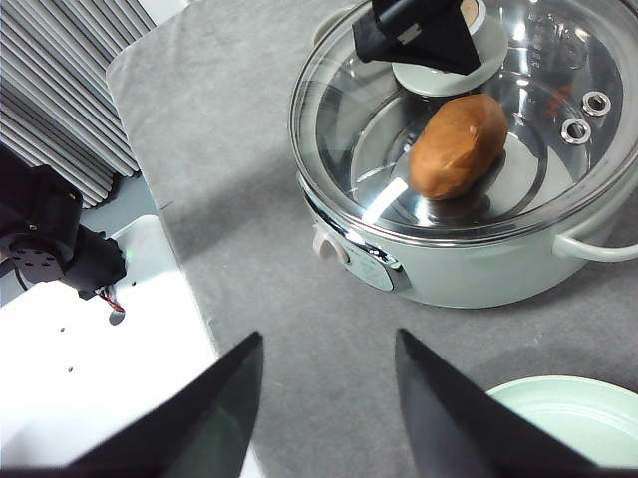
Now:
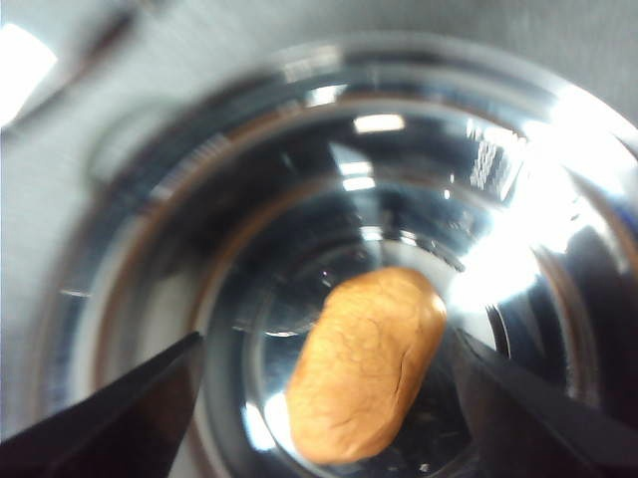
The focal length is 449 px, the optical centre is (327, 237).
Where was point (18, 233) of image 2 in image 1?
[235, 127]
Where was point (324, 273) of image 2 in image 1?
hidden
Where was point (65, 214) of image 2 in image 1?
[266, 117]
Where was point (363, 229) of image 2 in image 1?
hidden
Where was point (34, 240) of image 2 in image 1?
[245, 131]
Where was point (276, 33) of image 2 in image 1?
hidden
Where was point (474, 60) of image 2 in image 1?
out of view
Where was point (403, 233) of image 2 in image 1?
hidden
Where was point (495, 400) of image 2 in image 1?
on the gripper
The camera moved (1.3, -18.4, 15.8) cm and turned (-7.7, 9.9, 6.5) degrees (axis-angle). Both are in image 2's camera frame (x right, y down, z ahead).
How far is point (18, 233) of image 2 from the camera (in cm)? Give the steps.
In image 1: (235, 127)
Lens distortion: small
Without the rotation = (235, 127) rotated by (7.7, -9.9, -6.5) degrees = (127, 69)
Disparity in y = 69 − 233 = -164 px
Pixels from centre = 69 − 237 = -168 px
Depth = (focal length × move down − pixels from centre × move ahead) / disparity = (449 × (-18.4) − (-168) × 15.8) / (-164) = (-8261.6 − (-2654.4)) / (-164) = -5607.2 / (-164) = 34.2 cm
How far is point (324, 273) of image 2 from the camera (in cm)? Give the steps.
In image 1: hidden, so can't triangulate
Depth by eye ≈ 26.1 cm
